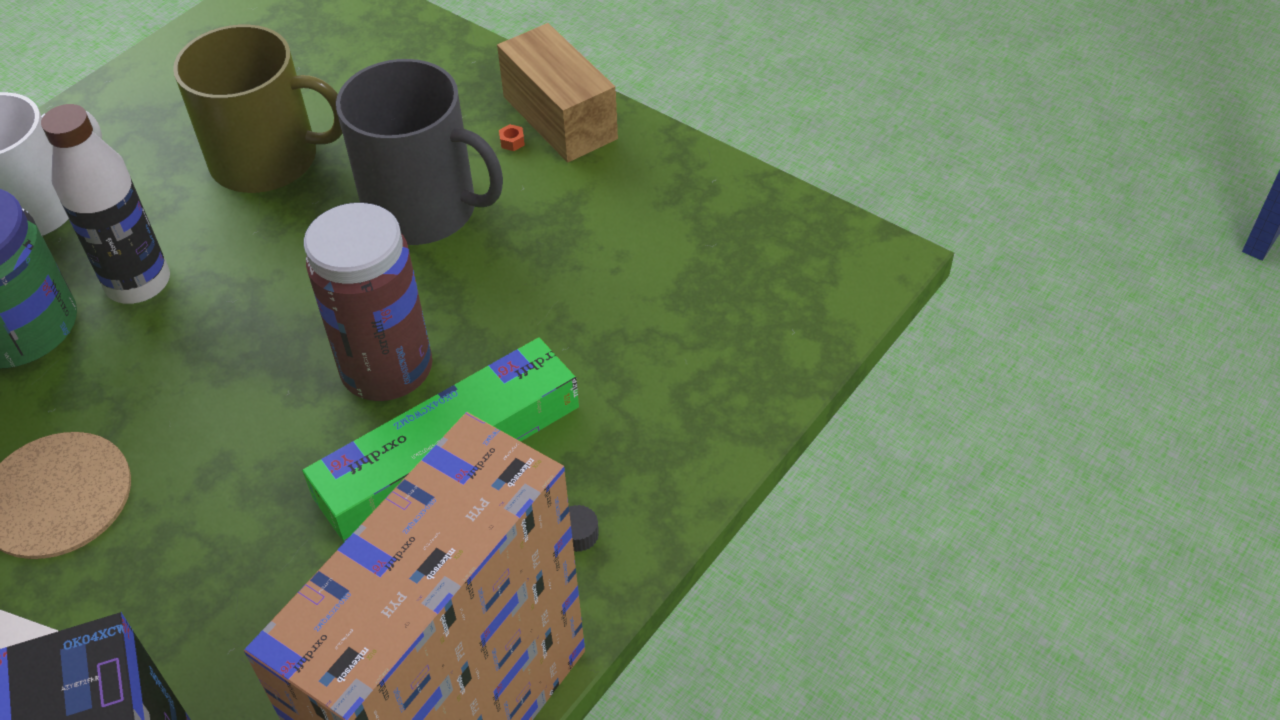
### What depth would a depth sensor at the camera report for the cap seen at (583, 527) (mm)?
874 millimetres

### Tell me the distance between the camera and the box seen at (398, 444). Report lengths in mm.
894 millimetres

### Depth of the mug seen at (256, 120) from the viewer (mm)?
1046 millimetres

### Range to the bottle seen at (104, 208) (mm)?
953 millimetres

